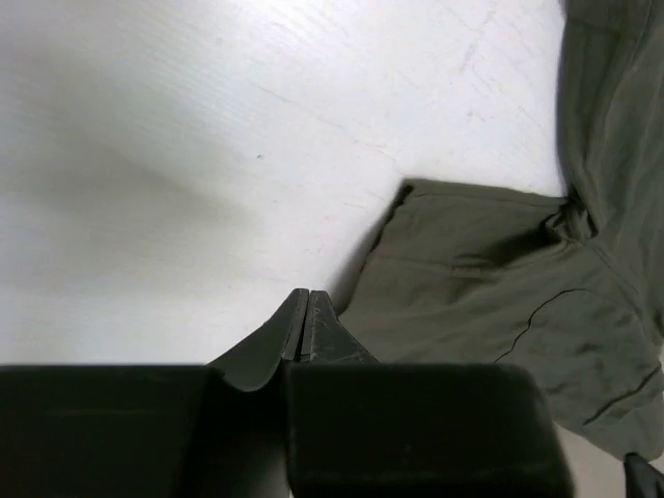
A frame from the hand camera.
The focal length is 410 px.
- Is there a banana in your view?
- No, there isn't one.
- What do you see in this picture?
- I see my dark gripper at the bottom, pointing towards a folded, dark greenish-grey cloth item on a scuffed white surface.
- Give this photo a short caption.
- A rumpled dark olive-grey piece of fabric lies on a white surface in front of a black gripper.
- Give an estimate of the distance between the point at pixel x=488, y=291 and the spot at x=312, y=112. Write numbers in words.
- twenty centimetres
